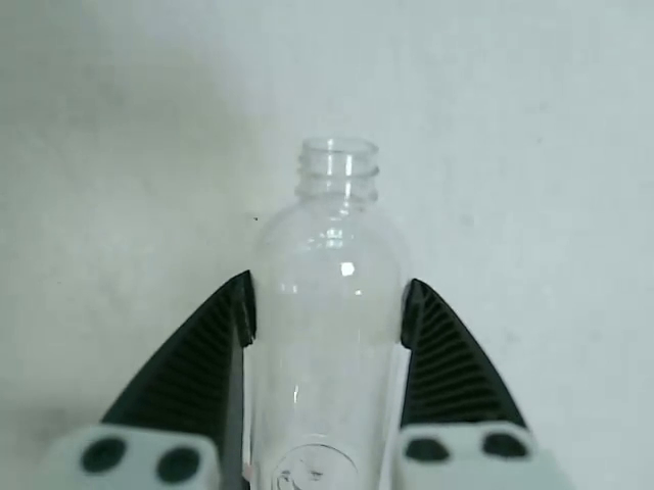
<question>More than 40 centimeters between the camera and pixel x=424, y=128?</question>
<answer>no</answer>
<question>Distance of pixel x=571, y=242 from the lens? Give it in cm.</question>
<answer>22.3 centimeters</answer>
<question>Can you tell how far pixel x=43, y=219 is from the camera? Give it in cm.</question>
<answer>21.4 centimeters</answer>
<question>As seen in the photo, which lies farther from the camera: pixel x=456, y=364 or pixel x=121, y=368?</question>
<answer>pixel x=121, y=368</answer>
<question>So how far is pixel x=424, y=128 from pixel x=571, y=242? Give it in cm.</question>
<answer>9.2 centimeters</answer>
